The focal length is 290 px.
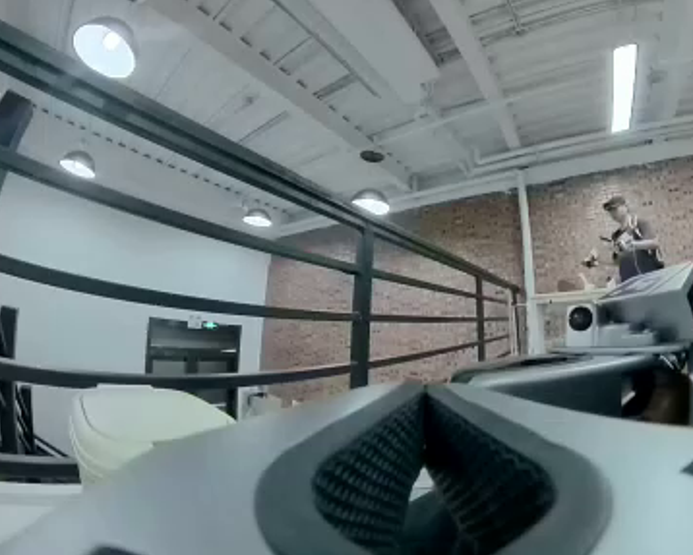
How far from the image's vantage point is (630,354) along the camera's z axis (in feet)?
0.330

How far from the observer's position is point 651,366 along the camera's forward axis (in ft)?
0.294

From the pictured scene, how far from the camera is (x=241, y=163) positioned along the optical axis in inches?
32.13

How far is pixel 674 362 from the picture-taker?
0.085 m

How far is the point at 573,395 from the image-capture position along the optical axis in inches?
3.65

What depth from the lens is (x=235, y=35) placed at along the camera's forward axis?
8.222ft

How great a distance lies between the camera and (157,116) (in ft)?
2.058

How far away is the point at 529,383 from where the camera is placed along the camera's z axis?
0.323 feet

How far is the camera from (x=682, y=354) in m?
0.085
